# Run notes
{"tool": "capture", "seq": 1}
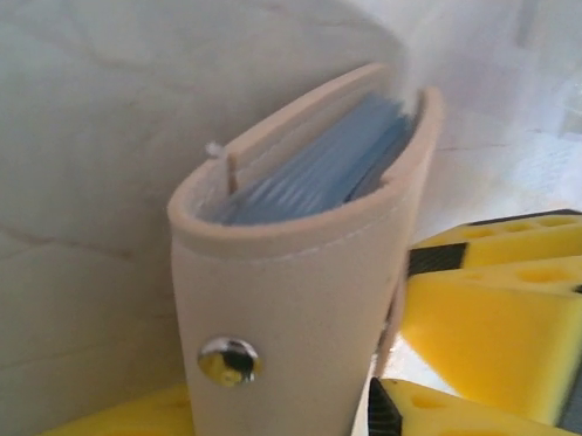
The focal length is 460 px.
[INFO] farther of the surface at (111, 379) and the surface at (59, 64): the surface at (111, 379)
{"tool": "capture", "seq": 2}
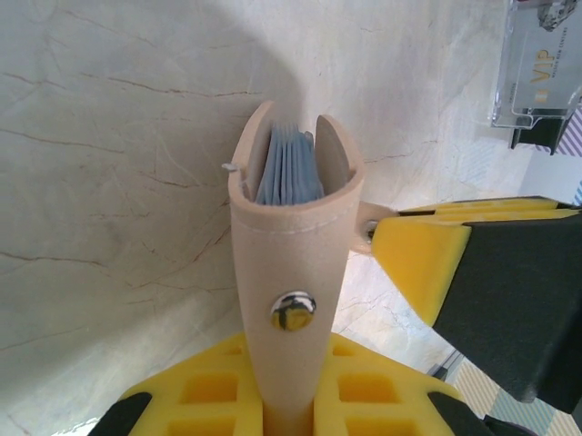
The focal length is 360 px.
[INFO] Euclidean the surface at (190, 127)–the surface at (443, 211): 10.1 centimetres
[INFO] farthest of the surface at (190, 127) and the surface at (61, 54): the surface at (190, 127)
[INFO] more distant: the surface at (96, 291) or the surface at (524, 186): the surface at (524, 186)
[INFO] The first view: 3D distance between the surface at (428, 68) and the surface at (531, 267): 5.4 centimetres
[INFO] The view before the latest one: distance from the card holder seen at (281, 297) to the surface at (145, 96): 3.4 centimetres
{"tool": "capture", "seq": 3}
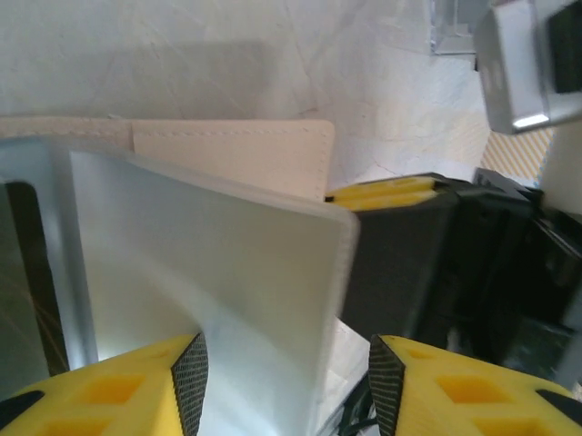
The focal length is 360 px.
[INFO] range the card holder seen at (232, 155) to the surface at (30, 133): 5.9 centimetres
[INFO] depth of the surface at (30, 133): 7.4 centimetres
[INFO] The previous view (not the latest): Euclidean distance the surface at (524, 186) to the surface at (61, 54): 72.6 centimetres
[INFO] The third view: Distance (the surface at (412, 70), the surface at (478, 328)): 16.8 centimetres
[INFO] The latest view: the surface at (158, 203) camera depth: 9.0 centimetres
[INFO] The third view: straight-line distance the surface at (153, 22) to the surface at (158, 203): 4.4 centimetres
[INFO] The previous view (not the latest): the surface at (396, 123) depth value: 17.9 centimetres
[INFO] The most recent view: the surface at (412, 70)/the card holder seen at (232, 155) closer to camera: the card holder seen at (232, 155)
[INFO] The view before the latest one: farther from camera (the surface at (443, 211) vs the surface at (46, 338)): the surface at (443, 211)
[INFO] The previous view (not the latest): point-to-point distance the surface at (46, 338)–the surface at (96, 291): 1.4 centimetres
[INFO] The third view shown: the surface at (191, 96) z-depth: 10.3 centimetres
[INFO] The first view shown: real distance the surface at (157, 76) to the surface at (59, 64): 1.3 centimetres
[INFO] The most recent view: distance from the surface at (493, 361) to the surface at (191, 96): 11.8 centimetres
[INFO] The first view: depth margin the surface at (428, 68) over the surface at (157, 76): 5.3 centimetres
